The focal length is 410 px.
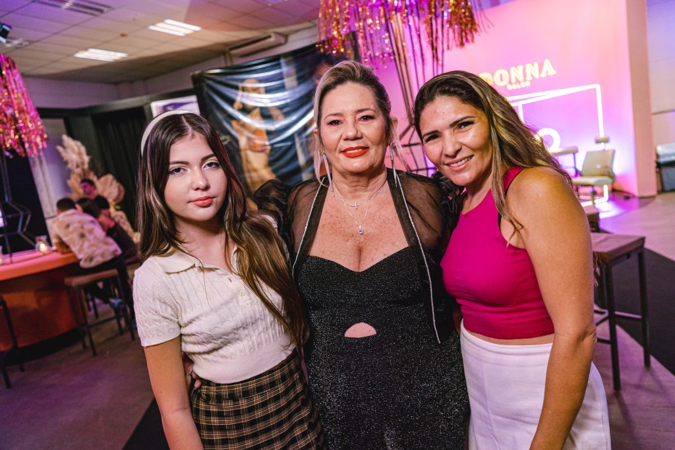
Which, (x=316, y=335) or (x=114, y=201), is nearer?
(x=316, y=335)

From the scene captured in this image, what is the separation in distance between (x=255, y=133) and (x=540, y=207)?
22.8 feet

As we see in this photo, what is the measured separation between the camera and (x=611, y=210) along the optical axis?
6.84m

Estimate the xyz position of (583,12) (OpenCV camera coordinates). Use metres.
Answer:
(4.58, -3.96, 7.64)

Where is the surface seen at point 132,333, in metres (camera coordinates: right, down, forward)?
(-2.44, 1.29, 4.88)

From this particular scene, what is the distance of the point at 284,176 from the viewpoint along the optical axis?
7.62 metres

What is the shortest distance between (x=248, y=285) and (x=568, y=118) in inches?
352

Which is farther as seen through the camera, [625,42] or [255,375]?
[625,42]

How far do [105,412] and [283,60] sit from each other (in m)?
5.83

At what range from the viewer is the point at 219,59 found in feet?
32.7

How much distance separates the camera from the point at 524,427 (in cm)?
118

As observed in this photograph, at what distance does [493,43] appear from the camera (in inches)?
325

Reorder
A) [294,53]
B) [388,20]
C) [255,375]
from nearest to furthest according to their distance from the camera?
1. [255,375]
2. [388,20]
3. [294,53]

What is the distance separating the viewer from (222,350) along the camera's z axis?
1227mm

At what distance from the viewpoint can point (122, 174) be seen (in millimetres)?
10516

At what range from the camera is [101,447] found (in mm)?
2869

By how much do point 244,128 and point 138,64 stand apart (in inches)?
154

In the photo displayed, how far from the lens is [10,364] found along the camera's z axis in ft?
15.4

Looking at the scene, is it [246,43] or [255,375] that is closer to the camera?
[255,375]

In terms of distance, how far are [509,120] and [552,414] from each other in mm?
791

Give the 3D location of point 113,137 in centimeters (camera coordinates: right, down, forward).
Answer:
(-548, -215, 1005)

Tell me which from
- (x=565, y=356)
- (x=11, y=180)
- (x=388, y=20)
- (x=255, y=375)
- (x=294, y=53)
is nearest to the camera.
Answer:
(x=565, y=356)

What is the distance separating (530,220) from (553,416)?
50 cm
